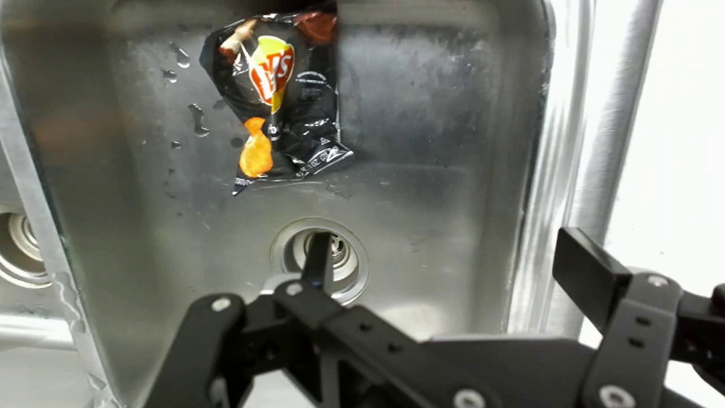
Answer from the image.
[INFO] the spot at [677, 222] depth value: 0.261 metres
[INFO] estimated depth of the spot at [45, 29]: 0.305 metres
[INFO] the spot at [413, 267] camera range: 0.445 metres
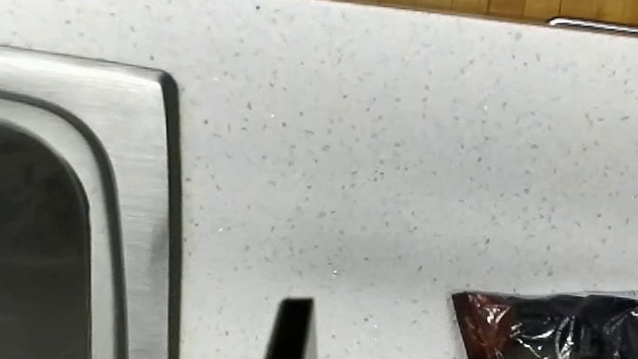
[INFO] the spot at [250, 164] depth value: 0.394 metres
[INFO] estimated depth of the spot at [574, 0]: 1.209 metres
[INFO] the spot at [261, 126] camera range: 0.388 metres
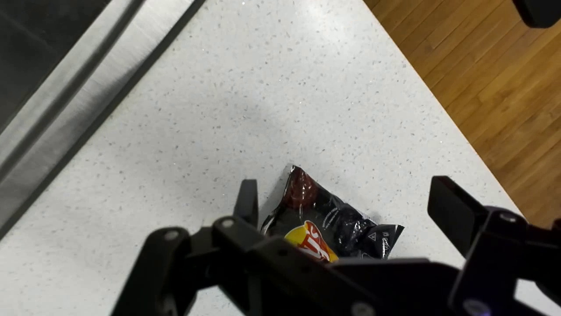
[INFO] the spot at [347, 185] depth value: 0.340 metres
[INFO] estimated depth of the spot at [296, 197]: 0.305 metres
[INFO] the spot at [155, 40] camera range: 0.252 metres
